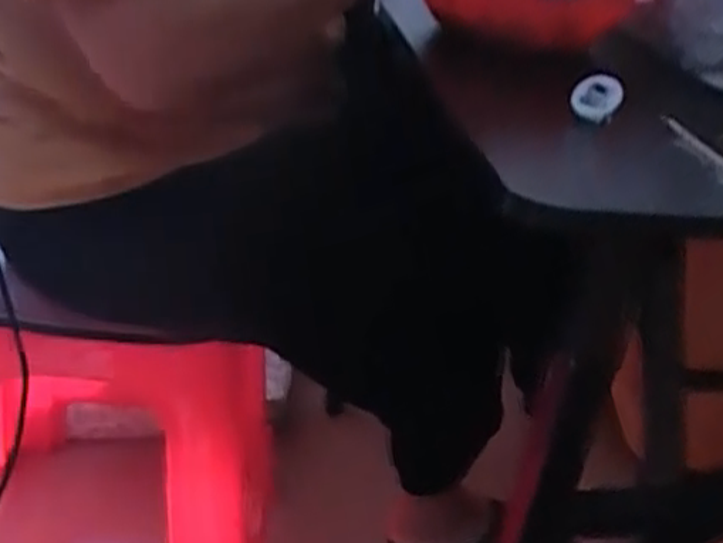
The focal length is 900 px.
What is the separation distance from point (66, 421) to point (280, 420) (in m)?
0.331

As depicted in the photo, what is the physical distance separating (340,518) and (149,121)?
838mm

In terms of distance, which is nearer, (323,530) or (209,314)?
(209,314)

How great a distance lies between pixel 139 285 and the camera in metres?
0.766

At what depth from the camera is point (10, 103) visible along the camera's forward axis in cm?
70.5

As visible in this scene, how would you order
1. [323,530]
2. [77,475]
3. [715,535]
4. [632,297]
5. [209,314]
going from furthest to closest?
[77,475]
[323,530]
[715,535]
[209,314]
[632,297]

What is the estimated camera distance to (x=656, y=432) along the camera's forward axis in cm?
64.2

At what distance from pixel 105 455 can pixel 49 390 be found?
9.78 inches

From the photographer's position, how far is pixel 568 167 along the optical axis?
2.372 feet

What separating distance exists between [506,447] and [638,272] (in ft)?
2.173

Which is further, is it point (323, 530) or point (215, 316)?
point (323, 530)

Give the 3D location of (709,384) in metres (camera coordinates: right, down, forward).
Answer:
(0.248, 0.081, 0.639)

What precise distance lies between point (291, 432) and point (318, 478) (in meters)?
0.108

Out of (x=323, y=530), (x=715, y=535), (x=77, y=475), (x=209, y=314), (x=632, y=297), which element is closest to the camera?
(x=632, y=297)

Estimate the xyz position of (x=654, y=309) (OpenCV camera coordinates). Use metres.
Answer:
(0.186, 0.024, 0.568)

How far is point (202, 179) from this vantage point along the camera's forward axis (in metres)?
0.750

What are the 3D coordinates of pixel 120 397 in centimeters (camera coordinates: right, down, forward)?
(-33.6, 17.5, 126.9)

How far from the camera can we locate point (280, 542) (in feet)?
4.725

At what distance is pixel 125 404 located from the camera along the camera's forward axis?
128.4 cm

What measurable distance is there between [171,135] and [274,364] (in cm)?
79.1

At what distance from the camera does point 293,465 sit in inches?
57.05

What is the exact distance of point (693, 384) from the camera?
63.9cm
